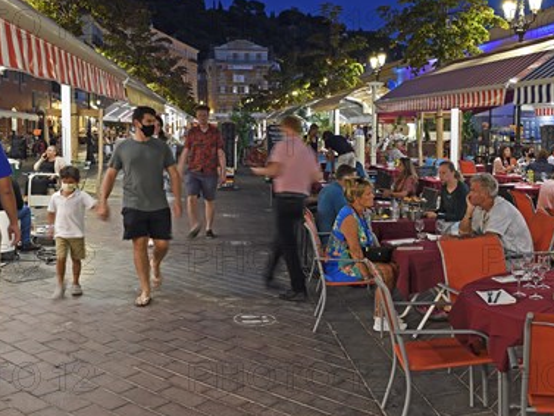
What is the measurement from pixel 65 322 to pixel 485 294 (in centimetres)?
366

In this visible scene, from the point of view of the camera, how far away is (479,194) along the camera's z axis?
5527 mm

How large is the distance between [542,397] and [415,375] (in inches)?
63.1

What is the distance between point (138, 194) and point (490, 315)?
3745mm

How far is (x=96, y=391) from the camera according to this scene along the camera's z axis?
444 centimetres

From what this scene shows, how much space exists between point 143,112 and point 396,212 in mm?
2729

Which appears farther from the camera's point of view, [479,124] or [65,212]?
[479,124]

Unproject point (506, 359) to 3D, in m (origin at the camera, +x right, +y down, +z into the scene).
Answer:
(1.15, 0.76, 3.36)

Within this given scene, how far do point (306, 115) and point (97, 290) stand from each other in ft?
71.7

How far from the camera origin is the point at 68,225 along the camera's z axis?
6.68 meters

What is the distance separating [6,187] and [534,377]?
347 centimetres

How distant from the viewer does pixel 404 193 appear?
9331 millimetres

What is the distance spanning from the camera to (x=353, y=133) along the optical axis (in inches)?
1323

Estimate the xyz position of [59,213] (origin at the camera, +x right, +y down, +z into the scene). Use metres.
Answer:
(-2.05, 0.05, 6.66)

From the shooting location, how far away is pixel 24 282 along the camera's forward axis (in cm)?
737

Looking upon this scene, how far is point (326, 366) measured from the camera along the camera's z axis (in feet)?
15.8

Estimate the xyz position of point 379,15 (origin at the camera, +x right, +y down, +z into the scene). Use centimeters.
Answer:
(247, -462, 1606)

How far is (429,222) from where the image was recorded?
6.65m

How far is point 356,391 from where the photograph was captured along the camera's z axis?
437 cm

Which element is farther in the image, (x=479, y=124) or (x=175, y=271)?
(x=479, y=124)

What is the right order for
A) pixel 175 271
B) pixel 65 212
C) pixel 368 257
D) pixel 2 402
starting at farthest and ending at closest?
1. pixel 175 271
2. pixel 65 212
3. pixel 368 257
4. pixel 2 402

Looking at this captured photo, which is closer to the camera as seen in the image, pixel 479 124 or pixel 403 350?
pixel 403 350

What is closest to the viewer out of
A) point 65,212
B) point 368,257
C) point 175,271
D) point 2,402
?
point 2,402
